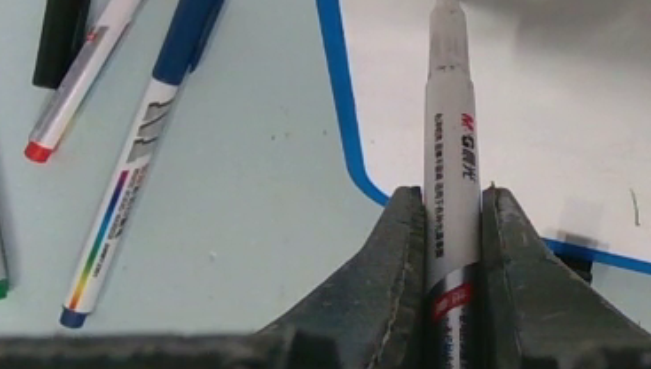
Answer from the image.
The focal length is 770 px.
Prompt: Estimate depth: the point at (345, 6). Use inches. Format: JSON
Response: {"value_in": 7.4}

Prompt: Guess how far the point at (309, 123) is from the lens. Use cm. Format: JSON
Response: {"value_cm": 28.7}

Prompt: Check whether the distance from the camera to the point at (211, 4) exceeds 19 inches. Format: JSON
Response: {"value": false}

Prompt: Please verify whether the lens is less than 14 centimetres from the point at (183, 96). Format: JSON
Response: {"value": false}

